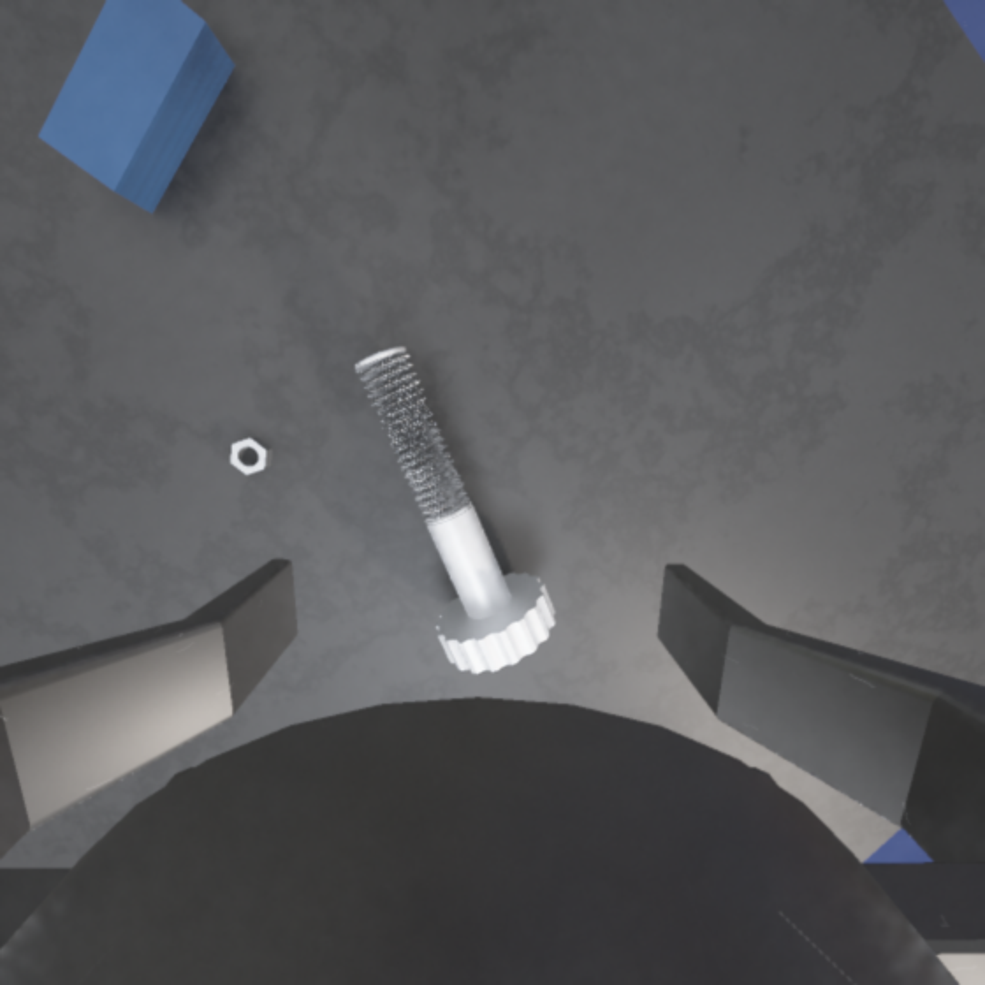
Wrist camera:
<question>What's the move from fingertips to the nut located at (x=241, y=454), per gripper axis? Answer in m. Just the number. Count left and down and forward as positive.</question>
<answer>(0.098, -0.024, 0.086)</answer>
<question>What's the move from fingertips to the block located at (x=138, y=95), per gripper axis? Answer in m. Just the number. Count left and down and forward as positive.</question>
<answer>(0.108, -0.140, 0.069)</answer>
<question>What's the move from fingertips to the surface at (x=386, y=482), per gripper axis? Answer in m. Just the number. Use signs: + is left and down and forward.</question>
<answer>(0.041, -0.010, 0.092)</answer>
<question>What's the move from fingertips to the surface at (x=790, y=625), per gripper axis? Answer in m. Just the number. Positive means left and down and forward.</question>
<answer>(-0.158, 0.067, 0.105)</answer>
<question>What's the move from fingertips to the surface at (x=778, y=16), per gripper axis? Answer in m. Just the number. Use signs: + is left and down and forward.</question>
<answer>(-0.112, -0.186, 0.100)</answer>
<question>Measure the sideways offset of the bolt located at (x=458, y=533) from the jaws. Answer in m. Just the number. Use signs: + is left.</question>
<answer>0.009</answer>
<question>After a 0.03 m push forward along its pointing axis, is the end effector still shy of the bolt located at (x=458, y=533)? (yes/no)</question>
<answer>yes</answer>
